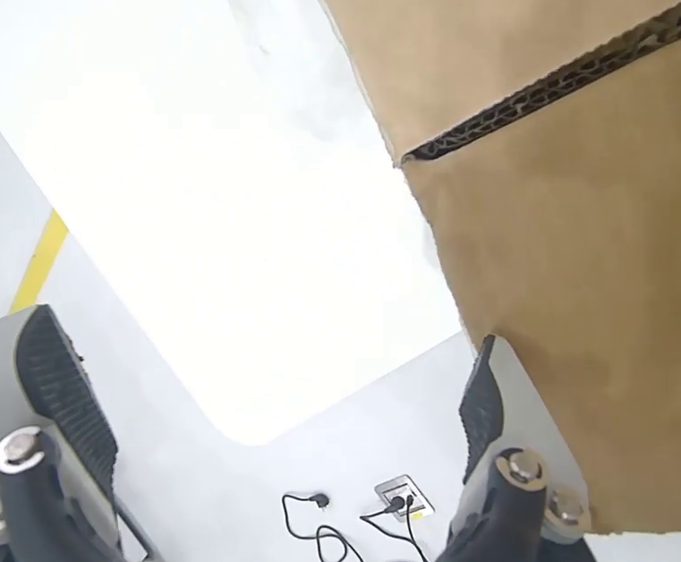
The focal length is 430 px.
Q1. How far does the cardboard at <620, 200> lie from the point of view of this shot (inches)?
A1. 4 inches or so.

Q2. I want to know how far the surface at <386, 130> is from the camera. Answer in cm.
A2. 13 centimetres from the camera.

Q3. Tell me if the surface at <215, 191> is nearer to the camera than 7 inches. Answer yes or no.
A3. No

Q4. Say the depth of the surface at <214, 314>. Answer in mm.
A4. Close to 379 millimetres.

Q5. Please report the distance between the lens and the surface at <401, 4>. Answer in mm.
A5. Roughly 115 millimetres.

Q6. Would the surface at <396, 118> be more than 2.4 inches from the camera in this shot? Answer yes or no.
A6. Yes

